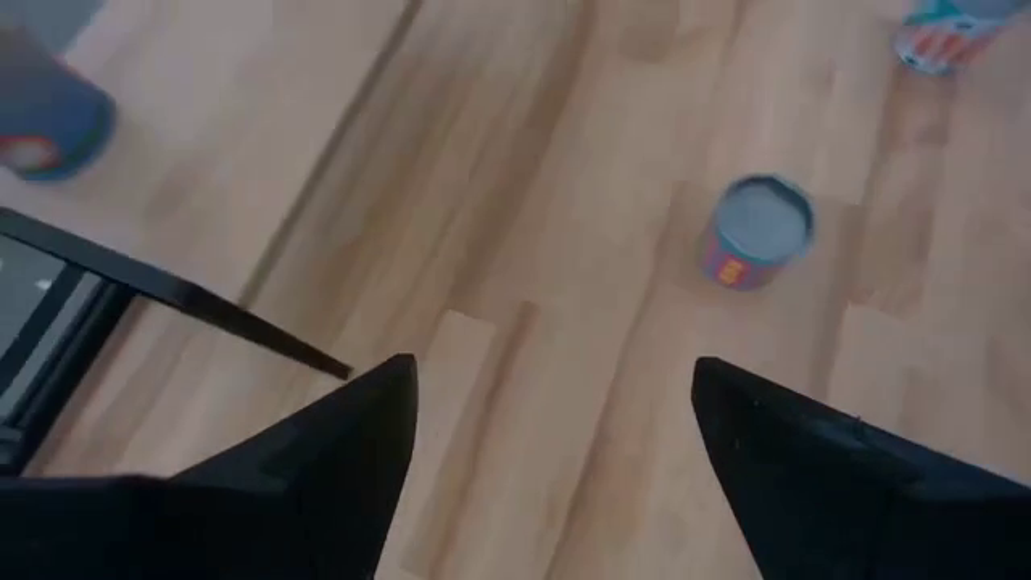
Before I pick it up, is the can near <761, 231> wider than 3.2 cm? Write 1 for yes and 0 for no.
1
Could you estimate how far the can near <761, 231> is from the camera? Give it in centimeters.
34.7
